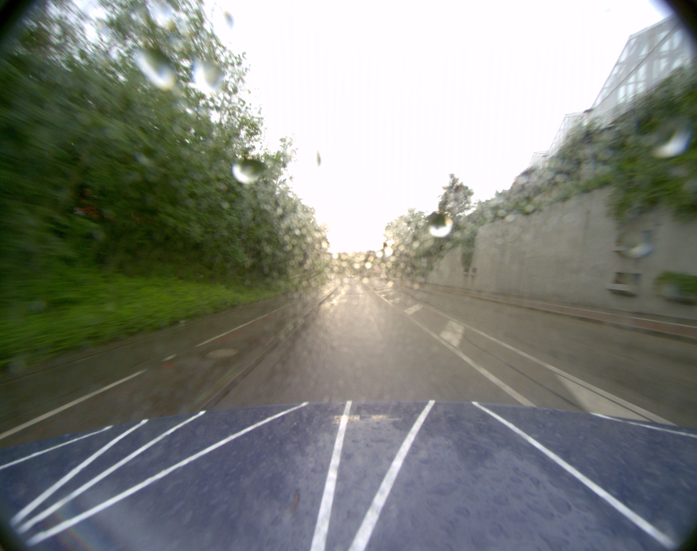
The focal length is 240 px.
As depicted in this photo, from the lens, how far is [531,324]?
9.48 metres

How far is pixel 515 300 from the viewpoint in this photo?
14720mm

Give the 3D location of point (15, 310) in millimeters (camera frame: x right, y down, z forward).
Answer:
(-6339, 619, 4635)

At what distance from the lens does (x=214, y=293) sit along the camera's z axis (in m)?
9.57

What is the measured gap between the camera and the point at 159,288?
810cm

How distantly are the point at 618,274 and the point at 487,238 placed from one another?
437 inches

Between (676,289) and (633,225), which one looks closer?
(676,289)

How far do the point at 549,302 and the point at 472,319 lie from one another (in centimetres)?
481

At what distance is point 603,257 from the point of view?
952cm

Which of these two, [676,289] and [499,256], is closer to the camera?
[676,289]

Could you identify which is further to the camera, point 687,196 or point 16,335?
point 687,196

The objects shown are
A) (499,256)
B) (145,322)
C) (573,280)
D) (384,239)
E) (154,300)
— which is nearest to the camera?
(145,322)

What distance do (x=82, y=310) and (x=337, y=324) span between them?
616 cm

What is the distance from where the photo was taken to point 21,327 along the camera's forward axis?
3.88m

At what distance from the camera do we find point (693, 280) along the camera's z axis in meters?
6.83

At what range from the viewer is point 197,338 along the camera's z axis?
19.5ft

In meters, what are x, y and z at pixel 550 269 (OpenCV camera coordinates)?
(10.02, -0.45, 12.21)

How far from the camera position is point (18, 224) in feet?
12.9

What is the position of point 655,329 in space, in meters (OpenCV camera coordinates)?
(9.41, 1.58, 7.53)

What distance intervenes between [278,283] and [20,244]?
53.8ft

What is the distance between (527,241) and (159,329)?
57.6ft

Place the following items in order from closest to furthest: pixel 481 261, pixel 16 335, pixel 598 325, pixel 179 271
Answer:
pixel 16 335 < pixel 598 325 < pixel 179 271 < pixel 481 261

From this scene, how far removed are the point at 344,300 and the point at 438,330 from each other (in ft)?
28.7
